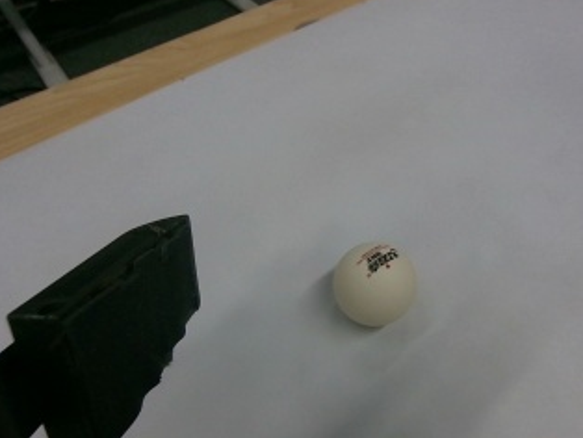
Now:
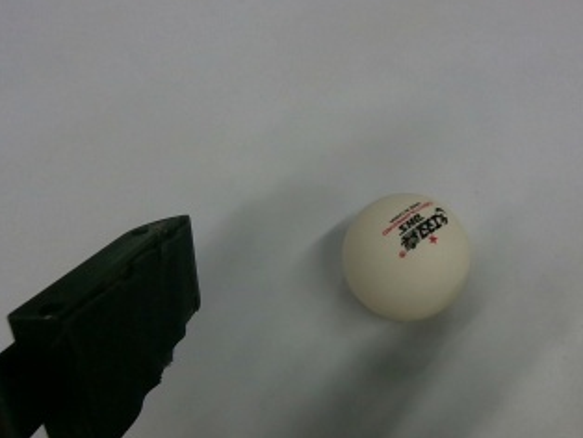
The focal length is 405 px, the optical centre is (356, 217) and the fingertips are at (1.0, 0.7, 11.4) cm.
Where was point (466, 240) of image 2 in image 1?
[412, 269]
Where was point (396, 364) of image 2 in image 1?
[375, 362]
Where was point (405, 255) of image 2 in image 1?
[371, 276]
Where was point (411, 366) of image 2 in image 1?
[387, 363]
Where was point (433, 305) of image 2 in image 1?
[393, 311]
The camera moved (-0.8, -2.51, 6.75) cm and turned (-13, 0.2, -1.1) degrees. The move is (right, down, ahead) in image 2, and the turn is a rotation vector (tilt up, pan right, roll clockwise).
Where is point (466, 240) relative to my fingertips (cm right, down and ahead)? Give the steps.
In image 1: (412, 269)
Lens distortion: small
Without the rotation = (412, 269) rotated by (13, -0.2, 1.1) degrees = (410, 178)
Disparity in y = 178 - 240 = -62 px
Pixels from centre = 178 - 217 = -39 px
Depth = (focal length * move down - pixels from centre * move ahead) / disparity = (405 * (-2.51) - (-39) * 6.75) / (-62) = (-1016.55 - (-263.25)) / (-62) = -753.3 / (-62) = 12.1 cm
Right of the camera = (x - centre x) * depth / focal length = (466 - 356) * 12.1 / 405 = 3.3 cm
Down from the camera = (y - centre y) * depth / focal length = (240 - 217) * 12.1 / 405 = 0.7 cm
From the fingertips = (right, down, depth) - fingertips = (3.3, 0.7, 12.1) - (1.0, 0.7, 11.4) = (2.3, 0.0, 0.7) cm
Would closing now pinch that exact spot? maybe
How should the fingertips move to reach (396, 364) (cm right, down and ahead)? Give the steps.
In image 1: (375, 362)
Lens distortion: small
Without the rotation = (375, 362) rotated by (13, -0.2, 1.1) degrees = (371, 265)
Disparity in y = 265 - 364 = -99 px
Pixels from centre = 265 - 217 = 48 px
Depth = (focal length * move down - pixels from centre * move ahead) / disparity = (405 * (-2.51) - 48 * 6.75) / (-99) = (-1016.55 - 324) / (-99) = -1340.55 / (-99) = 13.5 cm
Right of the camera = (x - centre x) * depth / focal length = (396 - 356) * 13.5 / 405 = 1.3 cm
Down from the camera = (y - centre y) * depth / focal length = (364 - 217) * 13.5 / 405 = 4.9 cm
From the fingertips = (right, down, depth) - fingertips = (1.3, 4.9, 13.5) - (1.0, 0.7, 11.4) = (0.3, 4.2, 2.1) cm
Would closing now pinch that exact spot? no
